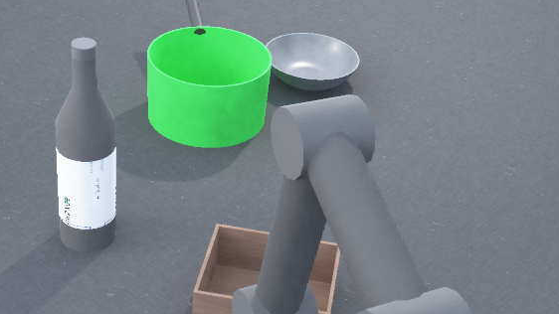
The actual distance between the pot at (207,66) and the bowl at (311,61) is close to 0.7 ft.
The estimated depth of the bowl at (311,61) from the camera is 6.1 ft.
The distance of the bottle at (86,158) from the point at (361,213) is about 1.9 ft.
From where the picture was taken, the bottle at (86,158) is about 4.2 ft away.
The distance from the camera to the pot at (207,66) comes out to 5.7 ft.
Measured in 3D, the distance from the point at (160,69) to the point at (322,284) is 1.7 ft.
From where the picture was taken, the point at (160,69) is about 5.6 ft away.
